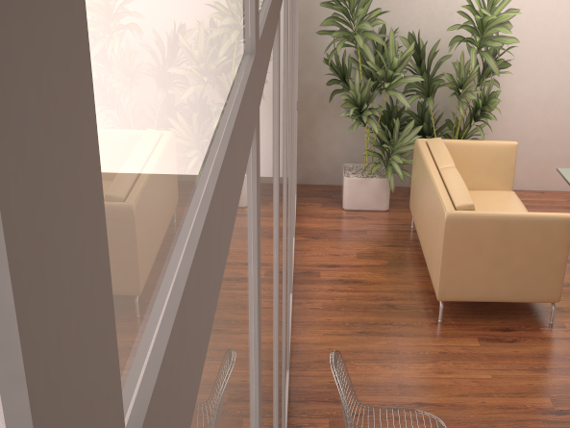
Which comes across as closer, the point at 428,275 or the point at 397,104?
the point at 428,275

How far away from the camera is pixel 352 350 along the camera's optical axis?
5370 millimetres

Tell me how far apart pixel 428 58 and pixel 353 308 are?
2.69m

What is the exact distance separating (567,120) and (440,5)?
1.67 meters

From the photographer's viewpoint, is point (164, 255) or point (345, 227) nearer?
point (164, 255)

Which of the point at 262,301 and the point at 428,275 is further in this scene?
the point at 428,275

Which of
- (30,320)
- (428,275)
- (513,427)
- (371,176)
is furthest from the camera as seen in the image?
(371,176)

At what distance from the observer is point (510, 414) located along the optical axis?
15.4 feet

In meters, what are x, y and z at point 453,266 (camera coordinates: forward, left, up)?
(5.58, -1.12, -0.35)

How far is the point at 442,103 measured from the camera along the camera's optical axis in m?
8.10

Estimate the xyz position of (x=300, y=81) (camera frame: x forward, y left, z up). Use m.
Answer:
(8.07, -0.15, 1.22)

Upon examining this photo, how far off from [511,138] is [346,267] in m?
2.63

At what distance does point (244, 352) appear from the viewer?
1160 millimetres

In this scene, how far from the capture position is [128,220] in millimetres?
387

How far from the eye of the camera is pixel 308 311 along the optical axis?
589 centimetres

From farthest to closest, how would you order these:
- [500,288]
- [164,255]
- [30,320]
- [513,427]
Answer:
[500,288], [513,427], [164,255], [30,320]

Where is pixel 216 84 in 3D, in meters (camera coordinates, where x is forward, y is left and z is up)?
(0.76, 0.06, 0.11)

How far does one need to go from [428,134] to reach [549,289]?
2564 mm

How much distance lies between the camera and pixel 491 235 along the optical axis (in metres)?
5.50

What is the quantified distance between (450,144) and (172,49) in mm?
6712

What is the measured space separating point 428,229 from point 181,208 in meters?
5.74

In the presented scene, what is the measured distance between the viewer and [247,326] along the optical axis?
3.99 feet

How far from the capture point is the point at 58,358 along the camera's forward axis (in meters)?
0.25
